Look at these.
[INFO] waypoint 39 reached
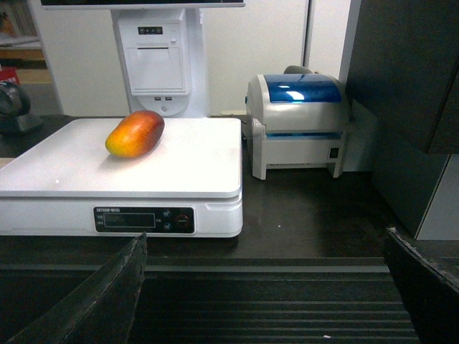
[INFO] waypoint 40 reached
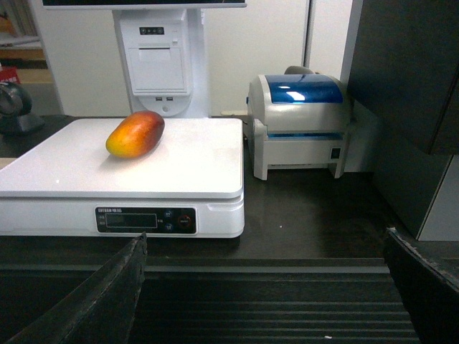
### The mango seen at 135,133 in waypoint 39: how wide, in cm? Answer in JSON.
{"result_cm": 6.1}

